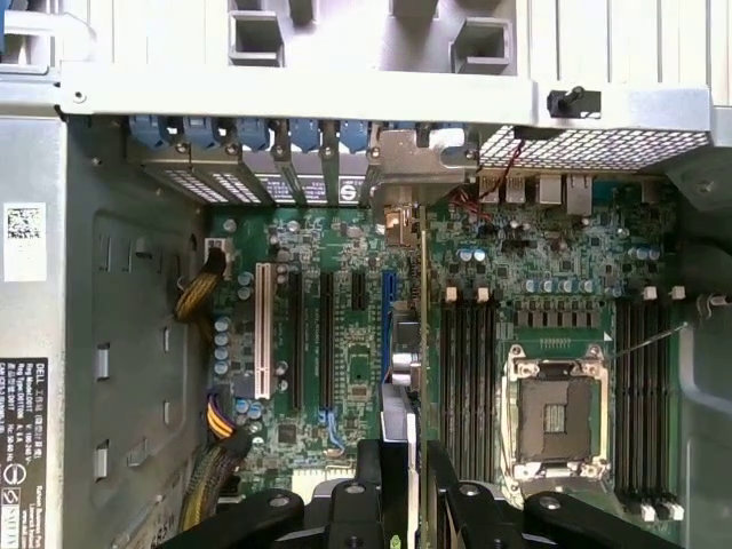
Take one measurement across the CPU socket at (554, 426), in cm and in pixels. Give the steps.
Real size ≈ 8.0 cm
Opposite edges: (554, 359), (554, 478)
Size in pixels = 478 - 359 = 119 px
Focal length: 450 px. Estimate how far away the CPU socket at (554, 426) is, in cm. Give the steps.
Depth = focal length * real size / size in pixels = 450 * 8.0 / 119 = 30.3 cm
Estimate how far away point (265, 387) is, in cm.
28.3
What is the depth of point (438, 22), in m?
0.324
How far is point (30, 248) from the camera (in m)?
0.147
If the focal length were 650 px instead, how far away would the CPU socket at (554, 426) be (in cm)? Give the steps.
Depth = focal length * real size / size in pixels = 650 * 8.0 / 119 = 43.7 cm
